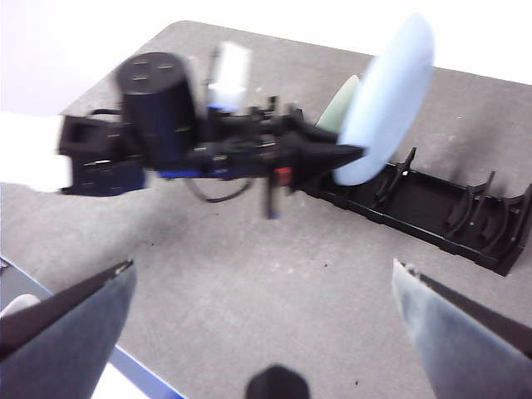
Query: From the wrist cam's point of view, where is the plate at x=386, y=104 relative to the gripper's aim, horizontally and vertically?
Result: Right: 113 mm, up: 25 mm
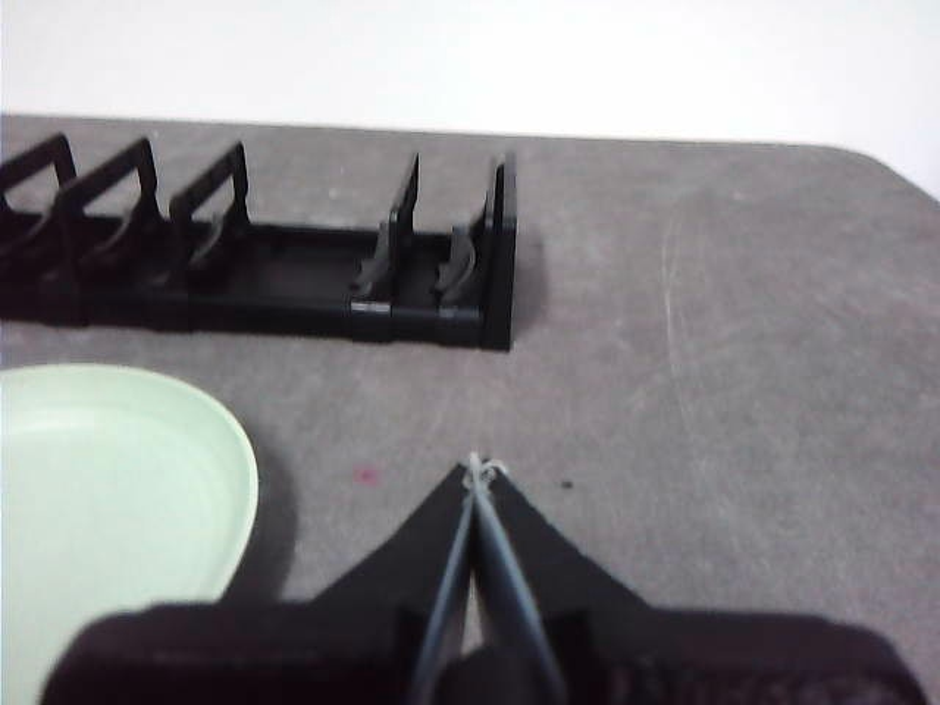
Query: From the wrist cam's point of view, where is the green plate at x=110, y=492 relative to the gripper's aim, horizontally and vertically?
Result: Left: 155 mm, down: 84 mm
